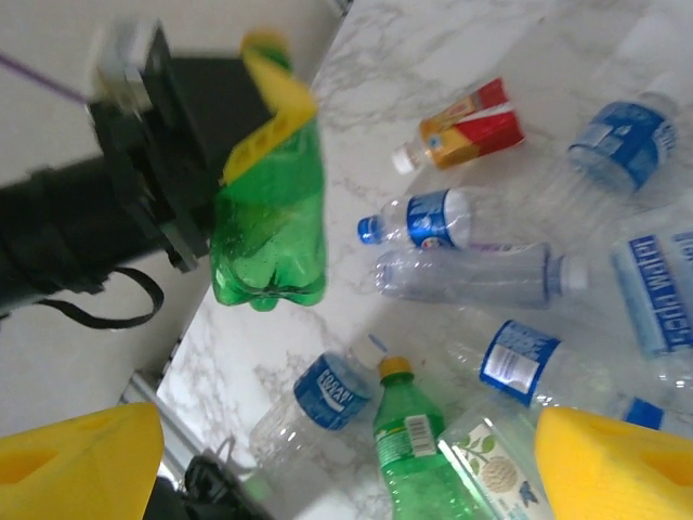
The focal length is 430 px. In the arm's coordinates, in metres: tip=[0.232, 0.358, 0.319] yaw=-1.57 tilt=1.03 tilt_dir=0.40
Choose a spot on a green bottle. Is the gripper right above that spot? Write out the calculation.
Green bottle: at (267, 255)
Spot straight below the gripper: (571, 469)
Offset right in the image ≈ -0.072 m
Offset up in the image ≈ 0.083 m
Image right, in the arm's axes = (cos(yaw), sin(yaw)) = (cos(-1.57), sin(-1.57)) = (0.001, -1.000)
Image up, in the arm's axes = (-sin(yaw), cos(yaw)) = (1.000, 0.001)
Move = offset right × image right + offset up × image up = -0.072 × (0.001, -1.000) + 0.083 × (1.000, 0.001) = (0.083, 0.072) m
New position = tip + move = (0.232, 0.358) + (0.083, 0.072) = (0.315, 0.430) m
Length of the move = √(0.083² + 0.072²) = 0.110 m
Lined up (within 0.02 m)? 0.110 ≥ 0.02, so no
